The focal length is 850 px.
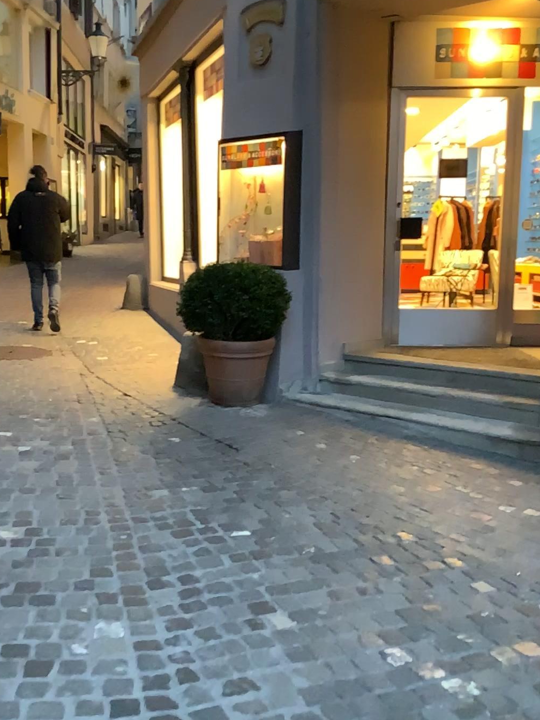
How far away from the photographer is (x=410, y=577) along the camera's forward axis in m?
3.20

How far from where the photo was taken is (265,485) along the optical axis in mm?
4240

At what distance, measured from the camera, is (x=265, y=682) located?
7.94 ft

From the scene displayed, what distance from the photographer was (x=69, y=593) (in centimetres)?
292

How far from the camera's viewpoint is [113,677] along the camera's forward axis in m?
2.40

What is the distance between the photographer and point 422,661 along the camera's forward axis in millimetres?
2590

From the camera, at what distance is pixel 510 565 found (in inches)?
132

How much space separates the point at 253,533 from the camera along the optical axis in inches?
141

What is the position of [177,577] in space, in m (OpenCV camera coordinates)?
(-0.34, 0.79, 3.10)

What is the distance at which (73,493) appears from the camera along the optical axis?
3960mm

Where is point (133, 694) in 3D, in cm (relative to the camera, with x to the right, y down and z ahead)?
(-37, 91, 232)
